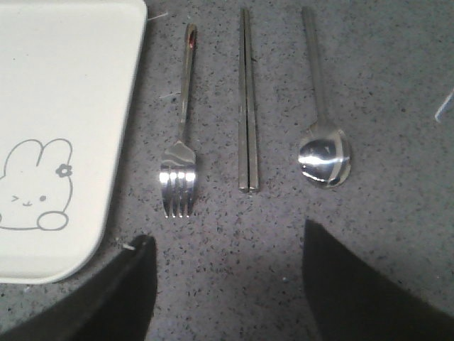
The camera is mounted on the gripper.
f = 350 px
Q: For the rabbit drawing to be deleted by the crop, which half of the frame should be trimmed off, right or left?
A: left
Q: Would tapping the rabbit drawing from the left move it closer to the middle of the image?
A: yes
